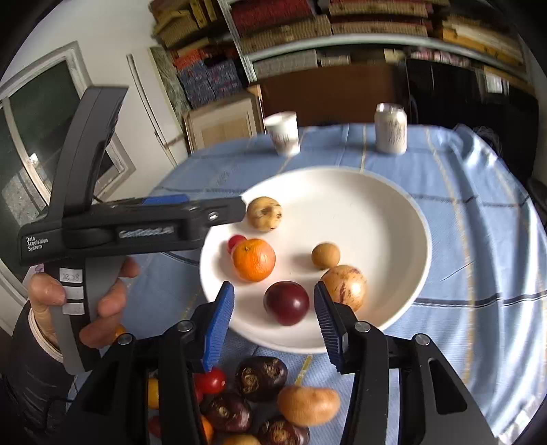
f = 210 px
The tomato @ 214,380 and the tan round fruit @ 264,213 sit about 189 mm from each other.
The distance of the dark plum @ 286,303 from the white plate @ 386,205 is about 176 mm.
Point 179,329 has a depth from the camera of 71 mm.
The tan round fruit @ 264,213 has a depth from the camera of 251 mm.
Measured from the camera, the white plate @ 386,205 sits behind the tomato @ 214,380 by 91 mm.
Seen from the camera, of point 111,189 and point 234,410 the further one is point 111,189.
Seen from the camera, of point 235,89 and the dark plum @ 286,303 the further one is point 235,89.
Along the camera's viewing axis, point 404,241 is 197 mm out.
